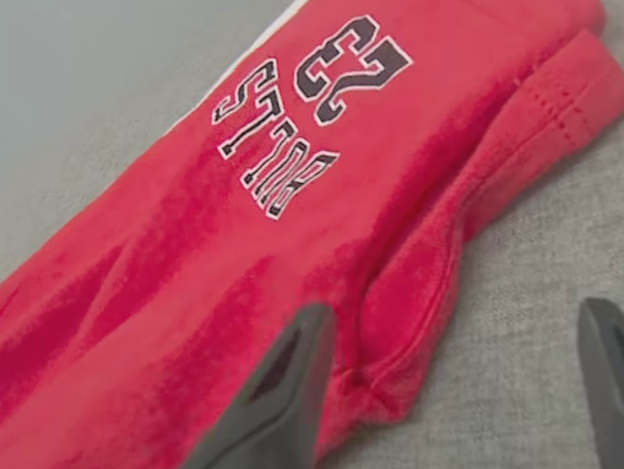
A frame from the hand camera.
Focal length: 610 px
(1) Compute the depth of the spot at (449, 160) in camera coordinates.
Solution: Looking through the camera, the spot at (449, 160) is about 12.7 cm away.
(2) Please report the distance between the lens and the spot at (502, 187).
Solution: In this image, the depth of the spot at (502, 187) is roughly 12.3 cm.
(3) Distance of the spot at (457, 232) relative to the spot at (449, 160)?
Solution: The spot at (457, 232) lies at a distance from the spot at (449, 160) of about 1.6 cm.
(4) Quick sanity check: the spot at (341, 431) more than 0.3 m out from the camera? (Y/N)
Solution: N
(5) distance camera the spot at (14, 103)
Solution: The camera is separated from the spot at (14, 103) by 86.3 cm.
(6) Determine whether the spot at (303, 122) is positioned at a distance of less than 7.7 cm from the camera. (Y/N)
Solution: N
